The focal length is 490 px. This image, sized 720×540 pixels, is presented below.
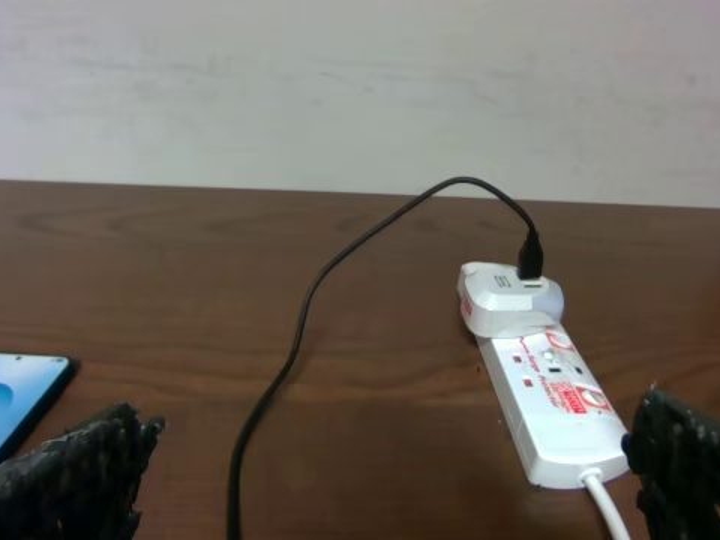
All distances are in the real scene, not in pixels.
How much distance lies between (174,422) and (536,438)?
216mm

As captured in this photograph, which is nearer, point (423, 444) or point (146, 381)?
point (423, 444)

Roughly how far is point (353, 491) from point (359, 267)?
0.771ft

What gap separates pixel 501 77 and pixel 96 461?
573 millimetres

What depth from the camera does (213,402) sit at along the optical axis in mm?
318

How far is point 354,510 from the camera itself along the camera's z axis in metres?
0.26

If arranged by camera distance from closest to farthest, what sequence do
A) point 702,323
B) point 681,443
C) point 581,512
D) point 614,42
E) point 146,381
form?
point 681,443, point 581,512, point 146,381, point 702,323, point 614,42

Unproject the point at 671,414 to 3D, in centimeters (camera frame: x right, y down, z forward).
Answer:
(5.3, 2.4, 8.0)

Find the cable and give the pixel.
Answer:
[305,321]

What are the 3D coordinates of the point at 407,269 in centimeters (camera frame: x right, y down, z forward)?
(4.6, -0.1, 47.1)

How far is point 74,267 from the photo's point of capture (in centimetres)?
44.6

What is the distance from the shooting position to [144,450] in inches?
3.81

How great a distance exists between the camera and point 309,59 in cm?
53.7

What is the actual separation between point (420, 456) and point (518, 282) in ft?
0.46

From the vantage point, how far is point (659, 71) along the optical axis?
550mm

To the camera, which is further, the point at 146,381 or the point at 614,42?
the point at 614,42

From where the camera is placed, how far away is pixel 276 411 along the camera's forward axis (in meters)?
0.31

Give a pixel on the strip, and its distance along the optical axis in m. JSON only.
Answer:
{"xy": [546, 389], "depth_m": 0.304}

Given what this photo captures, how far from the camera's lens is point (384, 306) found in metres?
0.41
